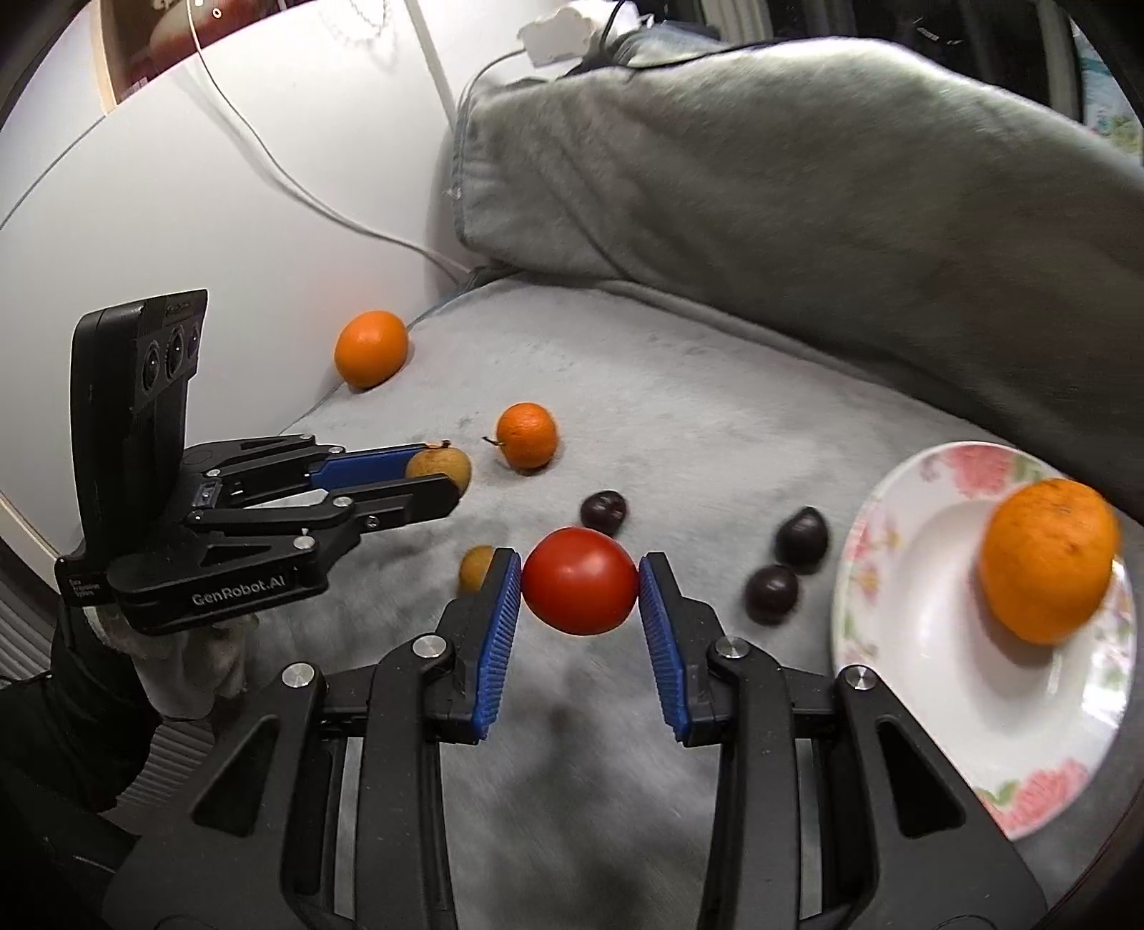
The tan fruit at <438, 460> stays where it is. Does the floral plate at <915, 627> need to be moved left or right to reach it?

Left.

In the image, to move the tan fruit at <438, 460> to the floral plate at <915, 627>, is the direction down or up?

Down.

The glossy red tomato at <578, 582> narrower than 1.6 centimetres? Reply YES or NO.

NO.

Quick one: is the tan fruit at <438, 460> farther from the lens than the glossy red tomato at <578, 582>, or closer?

Farther.

